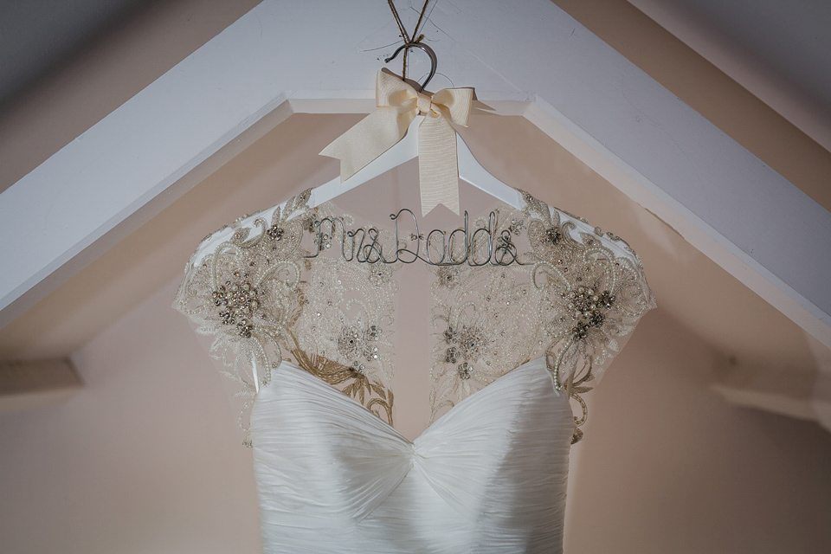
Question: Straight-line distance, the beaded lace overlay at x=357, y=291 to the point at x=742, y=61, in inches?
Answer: about 19 inches

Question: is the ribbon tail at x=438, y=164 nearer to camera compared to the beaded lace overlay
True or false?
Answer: true

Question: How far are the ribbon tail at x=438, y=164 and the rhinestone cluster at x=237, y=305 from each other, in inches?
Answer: about 9 inches

